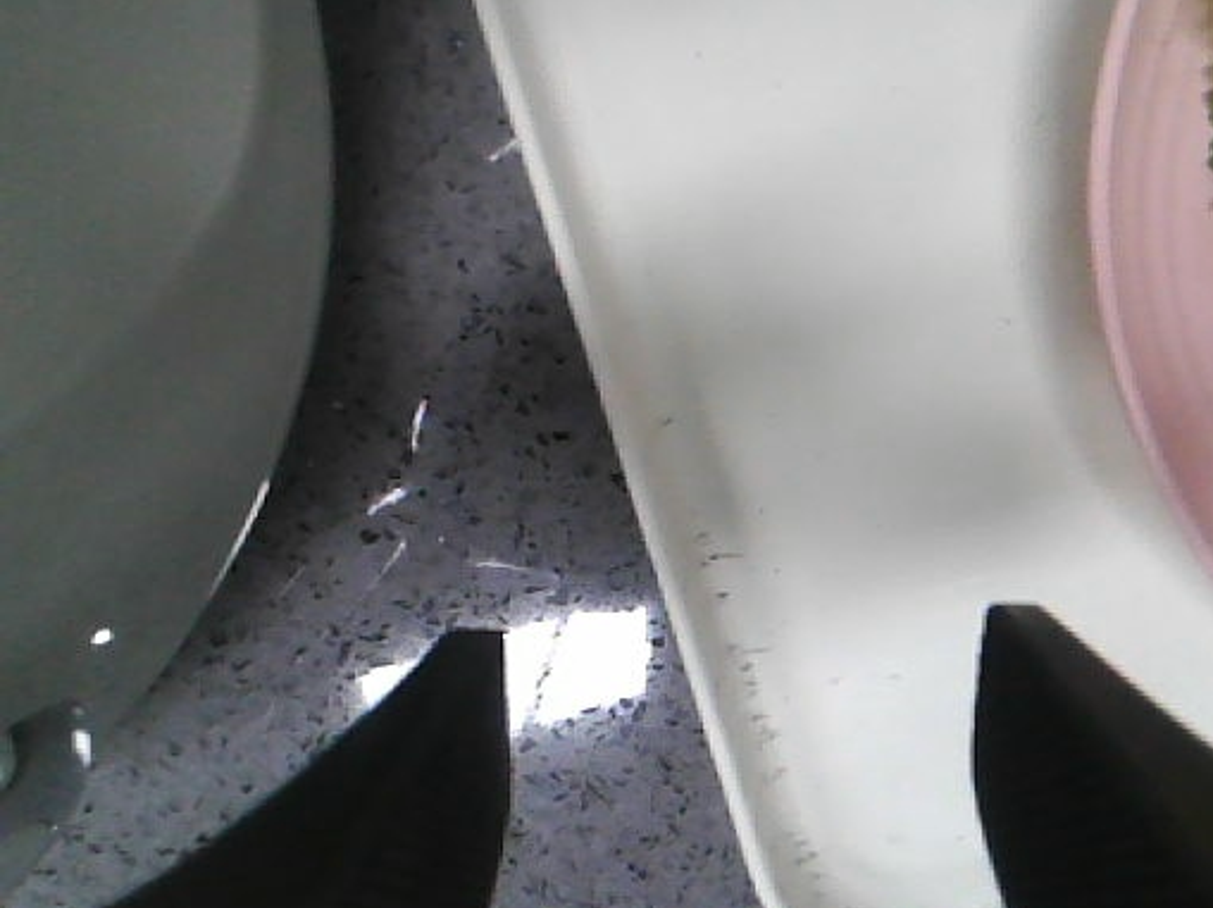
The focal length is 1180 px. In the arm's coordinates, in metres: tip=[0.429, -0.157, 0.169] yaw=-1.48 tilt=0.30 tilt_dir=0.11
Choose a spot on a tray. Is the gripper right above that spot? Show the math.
Tray: at (801, 103)
Where the gripper would land: (727, 530)
Offset right in the picture ≈ 0.012 m
Offset up in the picture ≈ 0.075 m
Picture right, in the arm's axes = (cos(yaw), sin(yaw)) = (cos(-1.48), sin(-1.48)) = (0.091, -0.996)
Picture up, in the arm's axes = (-sin(yaw), cos(yaw)) = (0.996, 0.091)
Move = offset right · picture right + offset up · picture up = 0.012 · (0.091, -0.996) + 0.075 · (0.996, 0.091) = (0.076, -0.005) m
Target = tip + move = (0.429, -0.157) + (0.076, -0.005) = (0.505, -0.162) m
Distance to move = √(0.076² + (-0.005)²) = 0.076 m
Lined up (within 0.02 m)? 0.076 ≥ 0.02, so no
